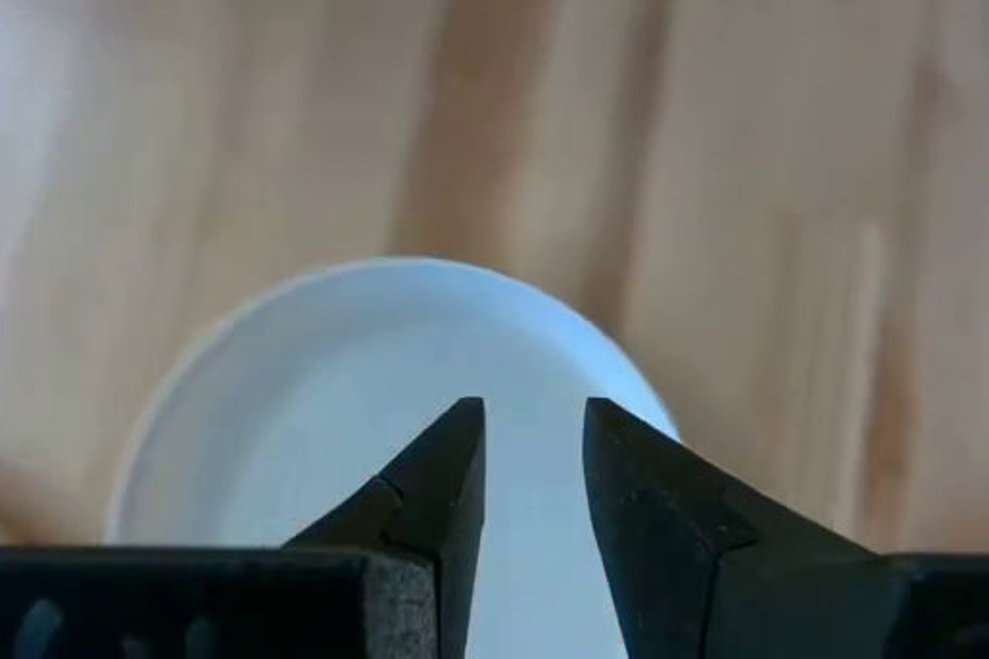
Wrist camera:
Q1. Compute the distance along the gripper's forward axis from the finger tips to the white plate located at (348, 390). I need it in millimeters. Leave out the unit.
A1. 99

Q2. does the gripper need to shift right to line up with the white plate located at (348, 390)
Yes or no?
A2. No

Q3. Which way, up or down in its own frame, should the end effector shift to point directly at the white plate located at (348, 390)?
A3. down

